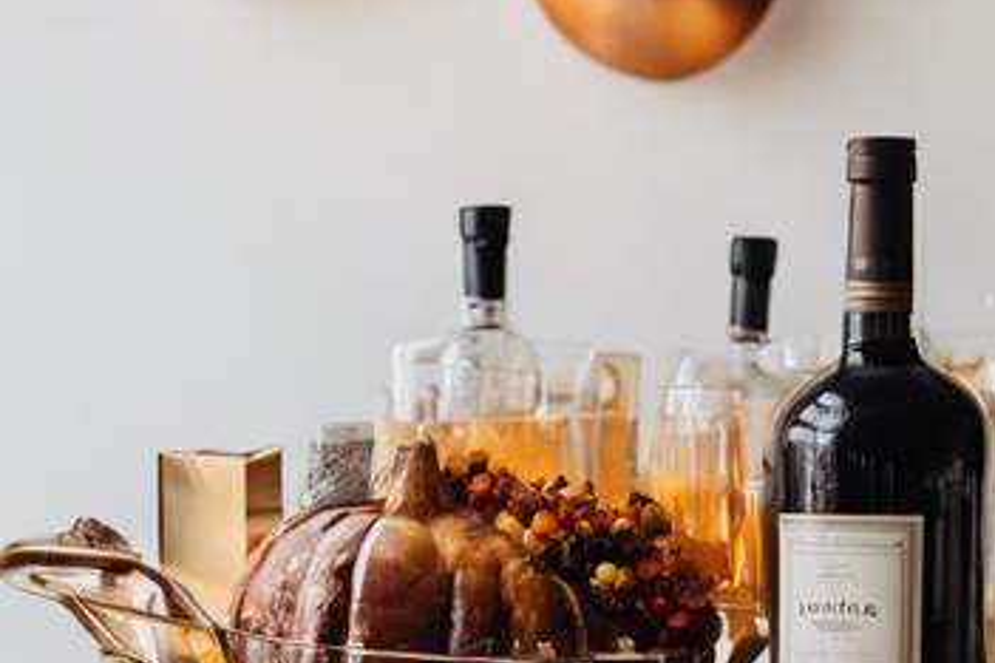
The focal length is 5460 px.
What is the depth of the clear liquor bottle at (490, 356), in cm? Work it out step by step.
Edge pixels: (490, 204), (490, 459)
True size ~ 12.5 cm
Size in pixels = 459 - 204 = 255 px
Distance from the camera = focal length * true size / size in pixels = 5460 * 12.5 / 255 = 267.6 cm
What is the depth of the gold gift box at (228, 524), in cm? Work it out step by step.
Edge pixels: (221, 450), (221, 622)
True size ~ 8.4 cm
Size in pixels = 622 - 450 = 172 px
Distance from the camera = focal length * true size / size in pixels = 5460 * 8.4 / 172 = 266.7 cm
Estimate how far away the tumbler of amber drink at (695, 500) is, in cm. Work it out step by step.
Edge pixels: (695, 387), (728, 612)
True size ~ 11.0 cm
Size in pixels = sqrt((728 - 695)**2 + (612 - 387)**2) = 227 px
Distance from the camera = focal length * true size / size in pixels = 5460 * 11.0 / 227 = 264.6 cm
